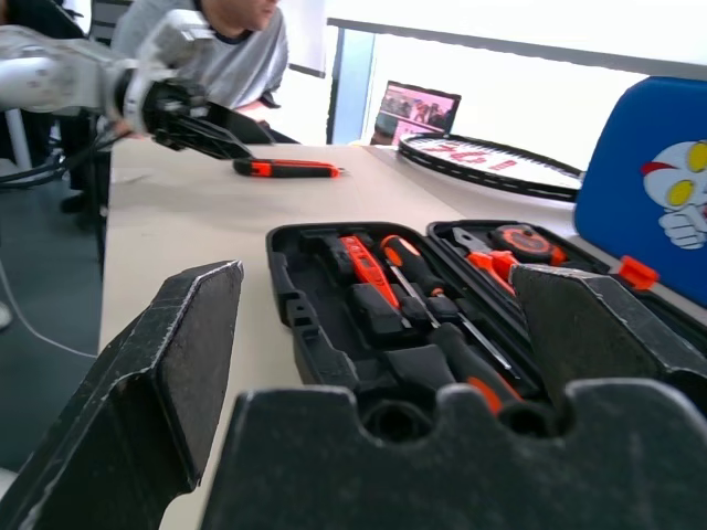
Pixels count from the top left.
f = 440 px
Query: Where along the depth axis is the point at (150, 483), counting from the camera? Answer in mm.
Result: about 62mm
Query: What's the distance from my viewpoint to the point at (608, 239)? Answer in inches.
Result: about 17.3in
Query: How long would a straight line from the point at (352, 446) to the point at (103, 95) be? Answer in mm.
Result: about 461mm
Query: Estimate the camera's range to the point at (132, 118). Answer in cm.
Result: about 40.4cm
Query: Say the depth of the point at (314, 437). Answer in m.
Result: about 0.047m
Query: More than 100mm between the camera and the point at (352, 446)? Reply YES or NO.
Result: NO
